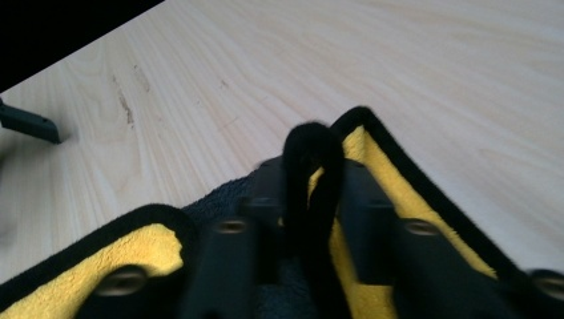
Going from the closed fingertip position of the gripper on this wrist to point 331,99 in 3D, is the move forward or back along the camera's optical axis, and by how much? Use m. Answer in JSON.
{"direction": "forward", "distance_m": 0.081}

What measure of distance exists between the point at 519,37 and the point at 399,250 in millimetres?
197

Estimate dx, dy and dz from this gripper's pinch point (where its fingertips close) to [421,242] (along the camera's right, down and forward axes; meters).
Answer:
(0.022, 0.010, -0.049)

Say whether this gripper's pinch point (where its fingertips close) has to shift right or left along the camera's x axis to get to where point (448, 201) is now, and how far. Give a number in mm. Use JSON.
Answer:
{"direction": "right", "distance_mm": 66}

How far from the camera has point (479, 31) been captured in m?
0.194

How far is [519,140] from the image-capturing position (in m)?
0.144

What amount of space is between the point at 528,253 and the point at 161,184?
19.6 centimetres

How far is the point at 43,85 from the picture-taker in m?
0.323

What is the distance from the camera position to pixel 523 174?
134mm

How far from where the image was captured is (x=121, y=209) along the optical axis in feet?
0.616

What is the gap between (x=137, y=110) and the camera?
0.245m

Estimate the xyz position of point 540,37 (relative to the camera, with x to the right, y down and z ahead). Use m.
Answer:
(0.161, -0.076, 0.177)

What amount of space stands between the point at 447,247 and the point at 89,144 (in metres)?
0.264

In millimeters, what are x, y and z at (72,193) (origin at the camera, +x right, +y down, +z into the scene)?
(-152, 24, 209)

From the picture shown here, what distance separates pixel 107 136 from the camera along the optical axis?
23.7 centimetres

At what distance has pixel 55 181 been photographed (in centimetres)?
22.3

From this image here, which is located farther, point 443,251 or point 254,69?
point 254,69

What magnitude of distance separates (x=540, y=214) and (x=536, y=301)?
0.098 metres

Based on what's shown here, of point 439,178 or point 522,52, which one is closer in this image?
point 439,178

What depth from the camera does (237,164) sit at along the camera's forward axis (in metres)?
0.183

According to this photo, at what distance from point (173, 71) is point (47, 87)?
168 mm

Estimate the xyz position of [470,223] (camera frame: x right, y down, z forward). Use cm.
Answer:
(8.2, 2.7, 12.4)

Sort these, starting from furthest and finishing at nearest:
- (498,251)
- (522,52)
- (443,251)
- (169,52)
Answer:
(169,52)
(522,52)
(498,251)
(443,251)

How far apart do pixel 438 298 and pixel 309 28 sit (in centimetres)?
24.1

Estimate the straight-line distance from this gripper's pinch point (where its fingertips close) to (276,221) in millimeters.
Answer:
41

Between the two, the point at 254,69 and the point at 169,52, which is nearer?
the point at 254,69

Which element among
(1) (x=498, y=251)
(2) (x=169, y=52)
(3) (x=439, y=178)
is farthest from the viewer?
(2) (x=169, y=52)
